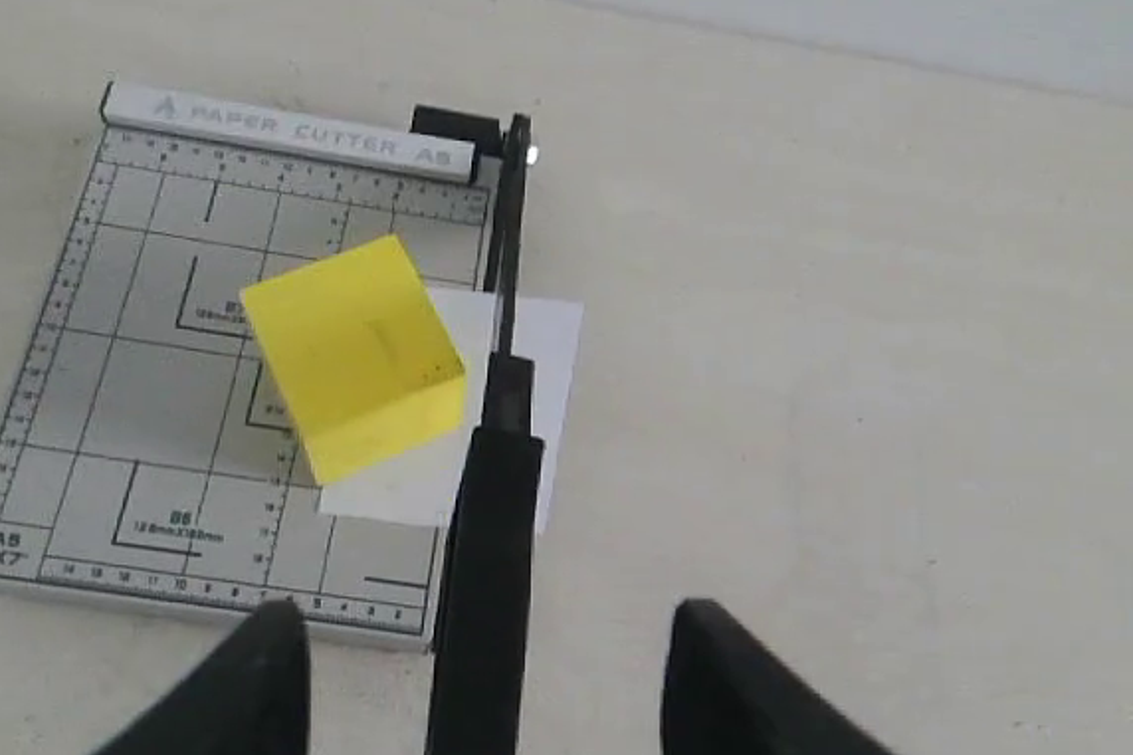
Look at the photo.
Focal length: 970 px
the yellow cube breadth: 0.061 meters.
